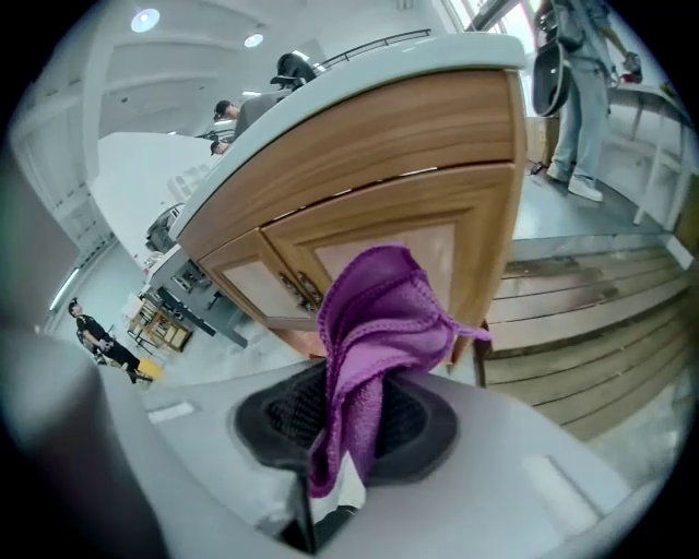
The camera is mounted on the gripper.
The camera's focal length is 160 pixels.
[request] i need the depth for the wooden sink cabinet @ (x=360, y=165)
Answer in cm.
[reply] 13.6 centimetres
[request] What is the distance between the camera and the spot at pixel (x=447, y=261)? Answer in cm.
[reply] 19.0 centimetres
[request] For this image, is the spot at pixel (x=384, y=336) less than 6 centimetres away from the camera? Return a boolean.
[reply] False
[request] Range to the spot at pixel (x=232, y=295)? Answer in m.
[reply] 0.384 metres
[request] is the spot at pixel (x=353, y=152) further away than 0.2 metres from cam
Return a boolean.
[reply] False
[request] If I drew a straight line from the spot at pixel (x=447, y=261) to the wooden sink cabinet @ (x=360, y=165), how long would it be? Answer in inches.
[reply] 5.9 inches
